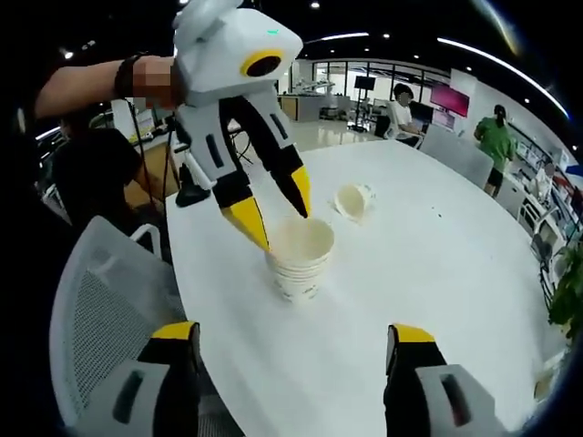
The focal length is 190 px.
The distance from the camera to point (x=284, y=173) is 16.8 centimetres.
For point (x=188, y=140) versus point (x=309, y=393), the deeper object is point (x=309, y=393).
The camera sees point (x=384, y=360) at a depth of 18.9 centimetres.
